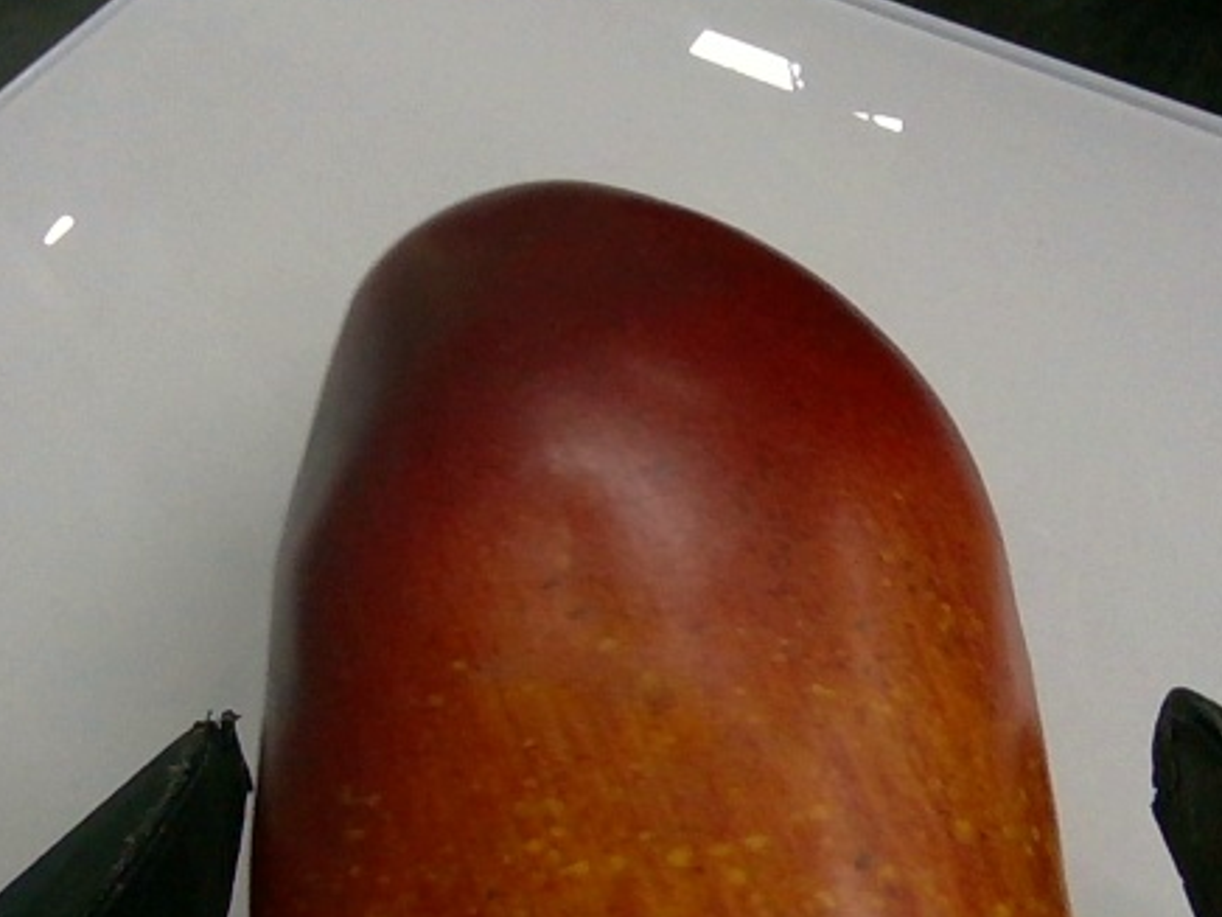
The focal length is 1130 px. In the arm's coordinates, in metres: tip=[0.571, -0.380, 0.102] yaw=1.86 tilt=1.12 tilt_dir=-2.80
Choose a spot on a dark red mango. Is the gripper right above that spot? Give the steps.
Dark red mango: pixel (648, 705)
Going straight down, the gripper lands at: (692, 728)
Gap right in the image ~ -0.001 m
Gap up in the image ~ -0.010 m, ignoring height (the point only appears above the landing spot because of the viewpoint)
Image right, in the arm's axes = (cos(yaw), sin(yaw)) = (cos(1.86), sin(1.86)) = (-0.285, 0.958)
Image up, in the arm's axes = (-sin(yaw), cos(yaw)) = (-0.958, -0.285)
Move = gap right * image right + gap up * image up = -0.001 * (-0.285, 0.958) + (-0.010) * (-0.958, -0.285) = (0.010, 0.002) m
Goal = tip + move = (0.571, -0.380) + (0.010, 0.002) = (0.581, -0.378) m
Length of the move = sqrt(0.010**2 + 0.002**2) = 0.010 m
Lined up (within 0.02 m)? 0.010 < 0.02, so yes
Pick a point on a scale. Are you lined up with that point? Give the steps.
Scale: pixel (7, 478)
Going straight down, the gripper lands at: (692, 728)
Gap right in the image ~ -0.104 m
Gap up in the image ~ 0.061 m
Image right, in the arm's axes = (cos(yaw), sin(yaw)) = (cos(1.86), sin(1.86)) = (-0.285, 0.958)
Image up, in the arm's axes = (-sin(yaw), cos(yaw)) = (-0.958, -0.285)
Move = gap right * image right + gap up * image up = -0.104 * (-0.285, 0.958) + 0.061 * (-0.958, -0.285) = (-0.029, -0.117) m
Goal = tip + move = (0.571, -0.380) + (-0.029, -0.117) = (0.542, -0.497) m
Length of the move = sqrt((-0.029)**2 + (-0.117)**2) = 0.121 m
Lined up (within 0.02 m)? 0.121 >= 0.02, so no
